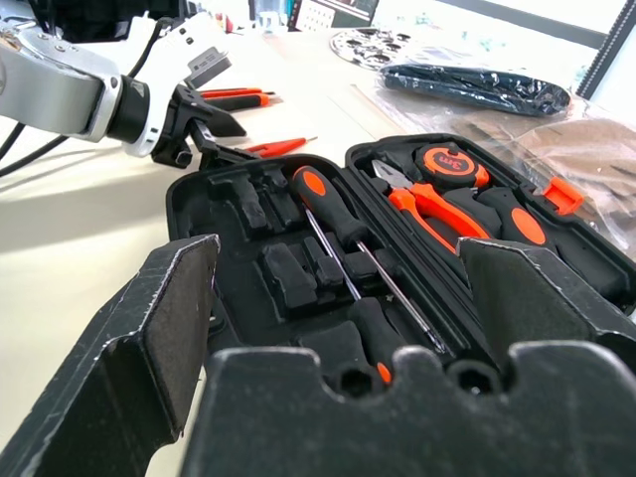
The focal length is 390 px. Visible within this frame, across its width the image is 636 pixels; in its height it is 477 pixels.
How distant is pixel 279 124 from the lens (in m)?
0.438

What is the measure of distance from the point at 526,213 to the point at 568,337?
27.0 centimetres

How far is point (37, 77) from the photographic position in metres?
0.240

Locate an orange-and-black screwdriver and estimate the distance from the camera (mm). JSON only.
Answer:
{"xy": [332, 213], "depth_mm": 284}

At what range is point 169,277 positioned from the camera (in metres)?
0.068

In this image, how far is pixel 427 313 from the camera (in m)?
0.236

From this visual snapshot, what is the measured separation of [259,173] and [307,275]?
0.115 metres

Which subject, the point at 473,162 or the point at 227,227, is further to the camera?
the point at 473,162

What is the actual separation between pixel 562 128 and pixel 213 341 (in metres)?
0.401

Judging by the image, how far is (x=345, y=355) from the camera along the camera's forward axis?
0.673ft

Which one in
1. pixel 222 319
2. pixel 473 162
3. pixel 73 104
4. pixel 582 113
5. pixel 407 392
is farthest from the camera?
pixel 582 113

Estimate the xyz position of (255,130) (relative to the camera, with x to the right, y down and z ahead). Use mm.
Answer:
(-62, -112, 423)

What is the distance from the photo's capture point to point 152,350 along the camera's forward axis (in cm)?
6.0

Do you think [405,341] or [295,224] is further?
[295,224]

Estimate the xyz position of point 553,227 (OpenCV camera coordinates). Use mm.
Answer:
(181, -6, 298)

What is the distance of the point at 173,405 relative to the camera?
0.216 ft

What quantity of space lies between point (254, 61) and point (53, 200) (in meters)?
0.371

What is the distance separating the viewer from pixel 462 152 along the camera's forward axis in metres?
0.366
